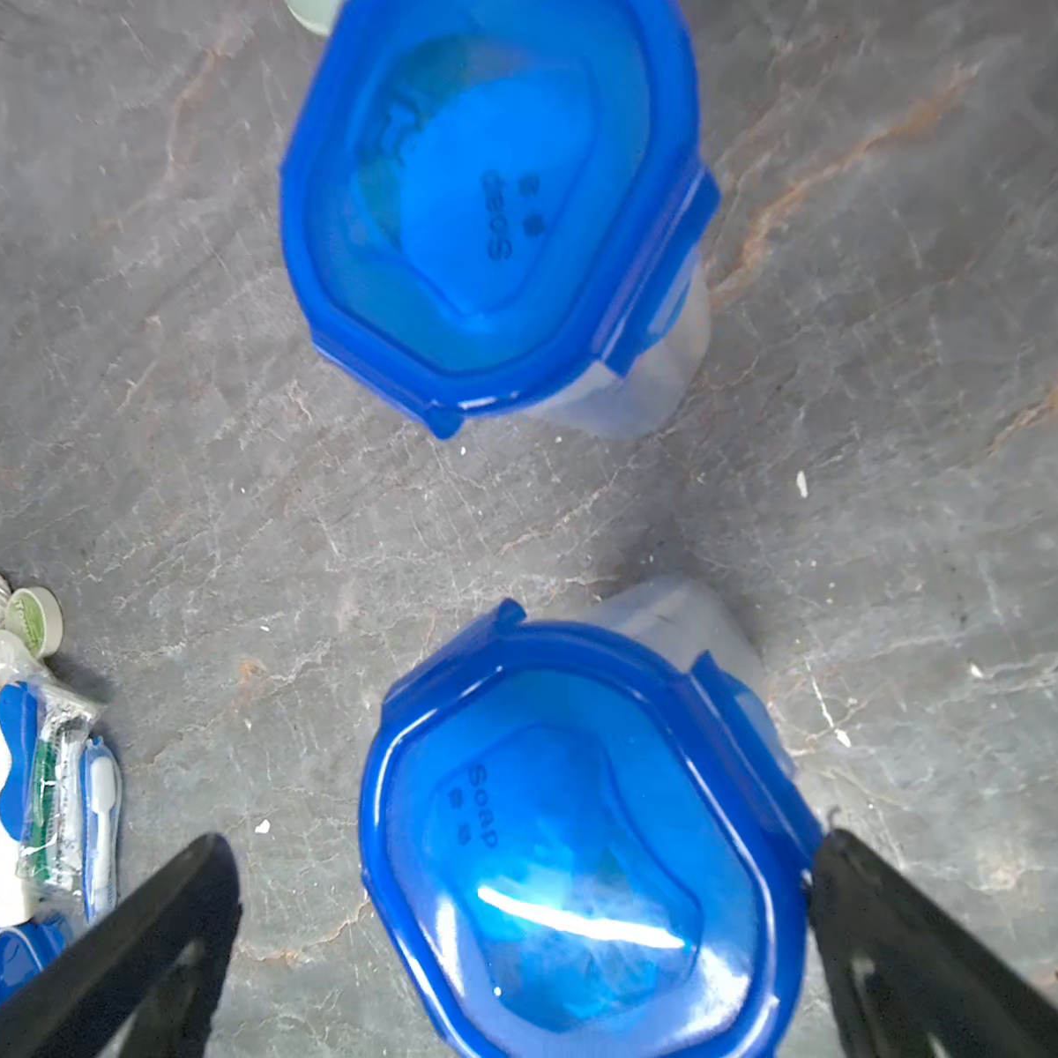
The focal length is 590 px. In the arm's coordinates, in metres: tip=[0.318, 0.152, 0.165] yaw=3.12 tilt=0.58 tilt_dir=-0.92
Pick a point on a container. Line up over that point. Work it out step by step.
Container: at (591, 831)
Going straight down, the gripper lands at: (551, 829)
Error right in the picture ≈ 0.007 m
Error up in the picture ≈ 0.001 m
Picture right, in the arm's axes = (cos(yaw), sin(yaw)) = (cos(3.12), sin(3.12)) = (-1.000, 0.022)
Picture up, in the arm's axes = (-sin(yaw), cos(yaw)) = (-0.022, -1.000)
Move = error right * picture right + error up * picture up = 0.007 * (-1.000, 0.022) + 0.001 * (-0.022, -1.000) = (-0.007, -0.001) m
Goal = tip + move = (0.318, 0.152) + (-0.007, -0.001) = (0.311, 0.151) m
Distance to move = sqrt((-0.007)^2 + (-0.001)^2) = 0.007 m
Lined up already (within 0.02 m)? 0.007 < 0.02, so yes
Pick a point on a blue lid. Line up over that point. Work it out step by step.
Blue lid: at (502, 192)
Going straight down, the gripper lands at: (551, 829)
Error right in the picture ≈ -0.010 m
Error up in the picture ≈ 0.106 m
Picture right, in the arm's axes = (cos(yaw), sin(yaw)) = (cos(3.12), sin(3.12)) = (-1.000, 0.022)
Picture up, in the arm's axes = (-sin(yaw), cos(yaw)) = (-0.022, -1.000)
Move = error right * picture right + error up * picture up = -0.010 * (-1.000, 0.022) + 0.106 * (-0.022, -1.000) = (0.008, -0.106) m
Goal = tip + move = (0.318, 0.152) + (0.008, -0.106) = (0.326, 0.046) m
Distance to move = sqrt(0.008^2 + (-0.106)^2) = 0.106 m
Lined up already (within 0.02 m)? 0.106 >= 0.02, so no
